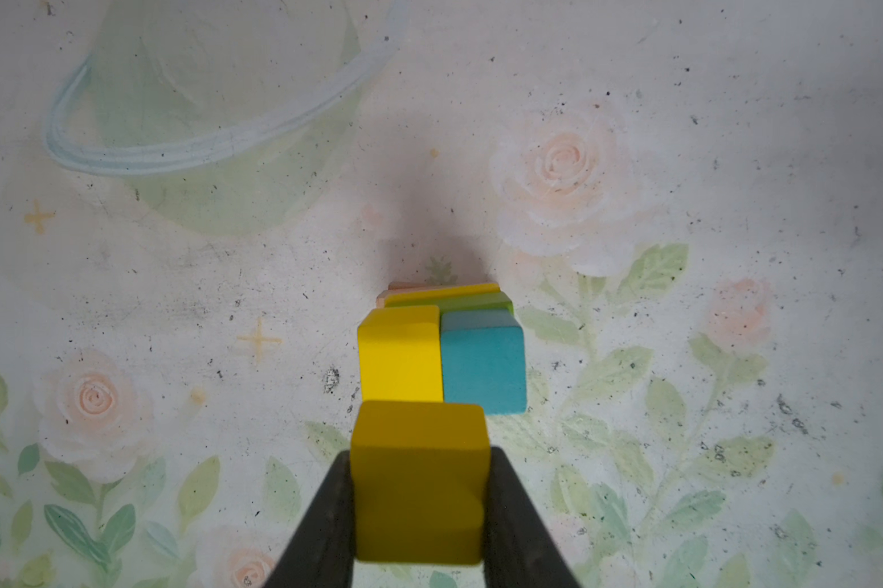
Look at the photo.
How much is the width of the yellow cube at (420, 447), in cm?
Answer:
2.8 centimetres
